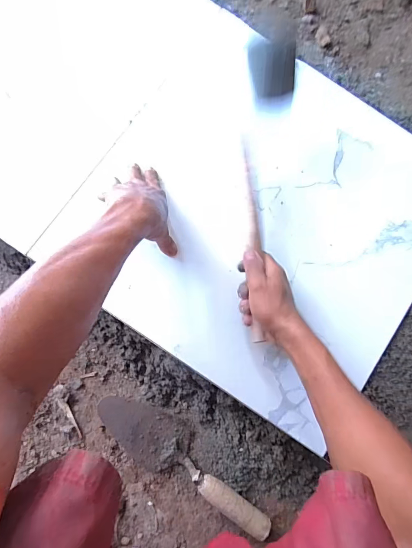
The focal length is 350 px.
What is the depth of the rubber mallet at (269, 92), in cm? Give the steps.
Edges: (275, 22), (256, 342)
True size ≈ 41.9 cm
Apparent size = √((275 - 256)² + (342 - 22)²) = 321 px
Distance = focal length × true size / apparent size = 350 × 41.9 / 321 = 45.7 cm
